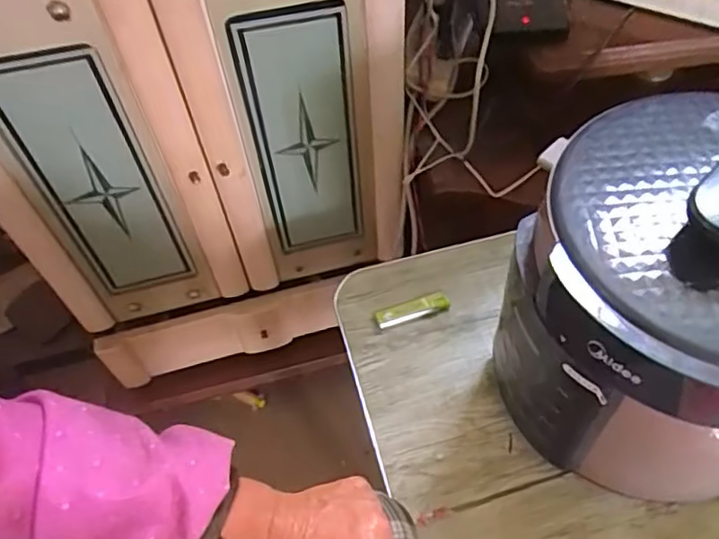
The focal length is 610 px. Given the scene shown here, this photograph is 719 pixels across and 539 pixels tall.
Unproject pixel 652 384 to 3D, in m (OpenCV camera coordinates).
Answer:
(0.187, 0.074, 0.375)

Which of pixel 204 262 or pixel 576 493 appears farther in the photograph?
pixel 204 262

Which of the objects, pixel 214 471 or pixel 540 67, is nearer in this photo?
pixel 214 471

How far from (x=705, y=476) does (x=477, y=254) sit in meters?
0.339

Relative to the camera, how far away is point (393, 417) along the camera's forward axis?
608mm

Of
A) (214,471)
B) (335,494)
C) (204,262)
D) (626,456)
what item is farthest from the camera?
(204,262)

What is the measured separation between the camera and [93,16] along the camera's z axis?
0.570 m

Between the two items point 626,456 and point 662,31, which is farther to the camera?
point 662,31

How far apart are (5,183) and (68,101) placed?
134 millimetres

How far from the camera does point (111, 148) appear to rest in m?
0.687

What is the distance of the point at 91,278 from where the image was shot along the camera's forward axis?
82.9cm

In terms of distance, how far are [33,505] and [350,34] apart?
52.0 cm

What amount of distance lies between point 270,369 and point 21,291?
20.74 inches

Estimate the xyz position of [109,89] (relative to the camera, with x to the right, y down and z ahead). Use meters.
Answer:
(-0.244, -0.175, 0.634)

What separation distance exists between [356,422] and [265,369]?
235 mm

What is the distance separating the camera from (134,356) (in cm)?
94.3

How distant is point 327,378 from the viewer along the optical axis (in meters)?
1.152

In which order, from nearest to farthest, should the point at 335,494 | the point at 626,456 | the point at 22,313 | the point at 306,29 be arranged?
the point at 335,494
the point at 626,456
the point at 306,29
the point at 22,313

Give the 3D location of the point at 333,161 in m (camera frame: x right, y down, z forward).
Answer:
(-0.031, -0.131, 0.778)

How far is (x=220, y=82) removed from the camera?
2.166 feet

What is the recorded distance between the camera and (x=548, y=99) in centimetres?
73.8

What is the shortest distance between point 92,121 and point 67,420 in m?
0.386

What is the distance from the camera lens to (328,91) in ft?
2.330
